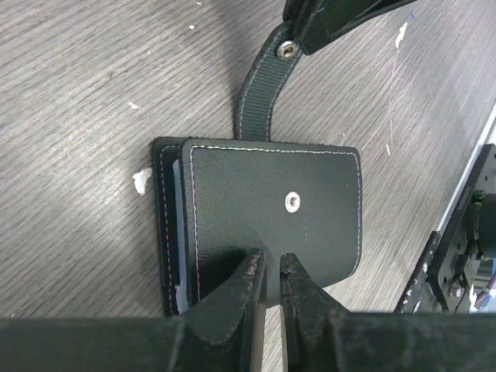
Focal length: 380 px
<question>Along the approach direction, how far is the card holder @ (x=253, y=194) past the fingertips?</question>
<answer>1.8 centimeters.</answer>
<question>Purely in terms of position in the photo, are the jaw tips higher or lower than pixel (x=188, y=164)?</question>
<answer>Lower.</answer>
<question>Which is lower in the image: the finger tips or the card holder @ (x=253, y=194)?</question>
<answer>The finger tips.</answer>
